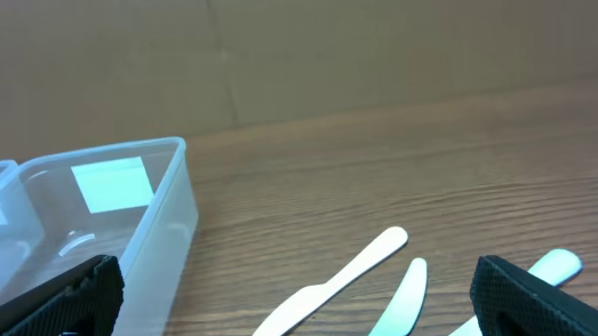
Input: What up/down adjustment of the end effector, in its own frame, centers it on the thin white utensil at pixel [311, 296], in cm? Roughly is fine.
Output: down: 17cm
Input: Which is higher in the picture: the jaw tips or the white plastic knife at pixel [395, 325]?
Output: the jaw tips
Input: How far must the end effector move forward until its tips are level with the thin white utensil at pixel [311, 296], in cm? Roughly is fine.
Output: 15cm
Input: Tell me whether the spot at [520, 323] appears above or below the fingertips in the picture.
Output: below
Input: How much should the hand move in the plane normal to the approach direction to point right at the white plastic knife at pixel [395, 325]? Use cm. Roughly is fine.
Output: right: 8cm, down: 17cm
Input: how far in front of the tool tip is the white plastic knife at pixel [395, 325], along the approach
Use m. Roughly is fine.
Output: 0.12m
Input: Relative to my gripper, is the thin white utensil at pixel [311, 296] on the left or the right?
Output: right
